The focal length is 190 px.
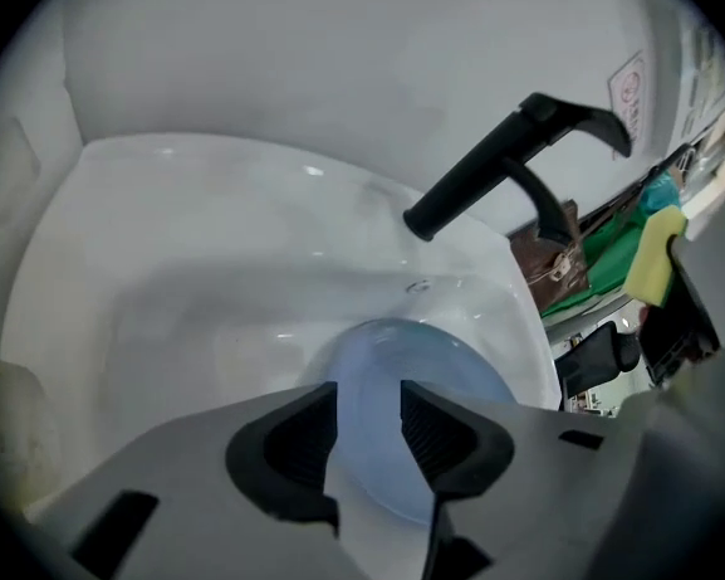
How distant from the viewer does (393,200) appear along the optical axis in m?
0.205

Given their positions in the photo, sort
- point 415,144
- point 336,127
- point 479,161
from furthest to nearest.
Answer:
point 415,144, point 336,127, point 479,161

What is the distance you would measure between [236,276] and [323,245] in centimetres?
6.8

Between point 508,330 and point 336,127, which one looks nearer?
point 336,127

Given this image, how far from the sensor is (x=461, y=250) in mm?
250

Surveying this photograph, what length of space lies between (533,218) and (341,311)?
20.44 inches

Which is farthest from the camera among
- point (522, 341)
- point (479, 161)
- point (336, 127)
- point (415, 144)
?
point (522, 341)

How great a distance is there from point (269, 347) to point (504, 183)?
0.438 metres

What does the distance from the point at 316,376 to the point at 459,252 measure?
0.246 metres

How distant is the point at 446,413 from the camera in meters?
0.060

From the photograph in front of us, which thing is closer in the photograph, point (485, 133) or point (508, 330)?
point (485, 133)

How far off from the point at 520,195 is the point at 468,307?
257 mm

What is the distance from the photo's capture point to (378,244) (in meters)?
0.174

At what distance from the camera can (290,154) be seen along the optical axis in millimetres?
151

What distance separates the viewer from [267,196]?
0.425 feet

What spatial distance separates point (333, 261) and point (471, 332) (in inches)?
13.61

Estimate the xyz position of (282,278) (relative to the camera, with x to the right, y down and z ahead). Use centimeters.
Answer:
(-6.1, -0.9, 13.8)

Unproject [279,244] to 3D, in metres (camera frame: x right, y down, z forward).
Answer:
(-0.059, -0.032, 0.126)

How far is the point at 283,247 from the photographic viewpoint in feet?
0.419

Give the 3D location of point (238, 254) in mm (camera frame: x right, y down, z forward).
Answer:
(-81, -23, 110)

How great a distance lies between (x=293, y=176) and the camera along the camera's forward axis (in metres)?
0.146

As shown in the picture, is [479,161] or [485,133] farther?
[485,133]

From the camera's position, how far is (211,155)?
4.39 inches
